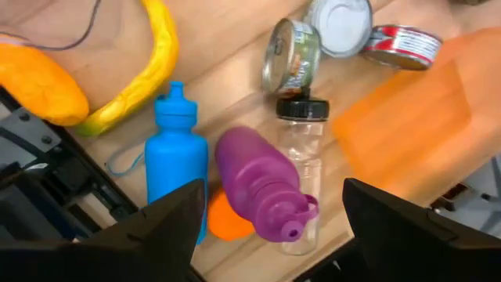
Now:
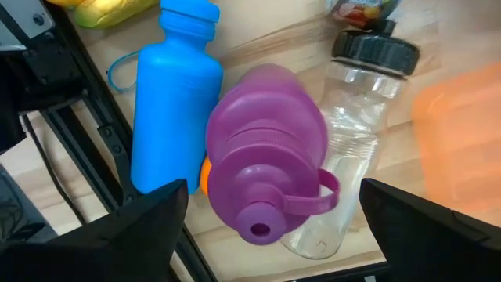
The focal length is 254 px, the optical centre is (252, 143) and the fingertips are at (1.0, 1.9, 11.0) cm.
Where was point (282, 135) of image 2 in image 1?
[281, 184]
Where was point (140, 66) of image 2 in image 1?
[148, 156]
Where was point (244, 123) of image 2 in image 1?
[251, 181]
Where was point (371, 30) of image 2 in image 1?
[298, 97]
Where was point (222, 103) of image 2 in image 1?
[231, 174]
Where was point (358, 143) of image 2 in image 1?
[310, 167]
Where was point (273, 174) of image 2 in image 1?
[285, 206]
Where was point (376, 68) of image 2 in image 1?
[308, 119]
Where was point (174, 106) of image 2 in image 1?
[180, 177]
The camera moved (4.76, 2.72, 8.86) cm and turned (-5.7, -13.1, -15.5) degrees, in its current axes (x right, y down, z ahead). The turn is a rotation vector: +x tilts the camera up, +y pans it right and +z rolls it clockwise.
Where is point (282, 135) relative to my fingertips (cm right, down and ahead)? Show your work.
Same point in image 1: (281, 184)
Lens distortion: small
With the camera's turn undone = (281, 184) rotated by (5.7, 13.1, 15.5) degrees = (332, 174)
Parallax in x = 332 - 282 = 50 px
Pixels from centre = 332 - 252 = 80 px
Depth = (focal length · move right - pixels from centre · move ahead) / parallax = (254 · 4.76 - 80 · 8.86) / 50 = (1209.04 - 708.8) / 50 = 500.24 / 50 = 10.0 cm
Right of the camera = (x - centre x) · depth / focal length = (282 - 252) · 10.0 / 254 = 1.2 cm
Down from the camera = (y - centre y) · depth / focal length = (135 - 143) · 10.0 / 254 = -0.3 cm
From the fingertips = (right, down, depth) - fingertips = (1.2, -0.3, 10.0) - (1.0, 1.9, 11.0) = (0.2, -2.2, -1.0) cm
Would the fingertips close on that exact spot? no
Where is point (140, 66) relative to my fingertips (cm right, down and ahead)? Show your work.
Same point in image 1: (148, 156)
Lens distortion: small
With the camera's turn undone = (148, 156) rotated by (5.7, 13.1, 15.5) degrees = (214, 112)
Parallax in x = 214 - 140 = 74 px
Pixels from centre = 214 - 252 = -38 px
Depth = (focal length · move right - pixels from centre · move ahead) / parallax = (254 · 4.76 - (-38) · 8.86) / 74 = (1209.04 - (-336.68)) / 74 = 1545.72 / 74 = 20.9 cm
Right of the camera = (x - centre x) · depth / focal length = (140 - 252) · 20.9 / 254 = -9.2 cm
Down from the camera = (y - centre y) · depth / focal length = (66 - 143) · 20.9 / 254 = -6.3 cm
From the fingertips = (right, down, depth) - fingertips = (-9.2, -6.3, 20.9) - (1.0, 1.9, 11.0) = (-10.2, -8.2, 9.9) cm
Would the fingertips close on that exact spot? no
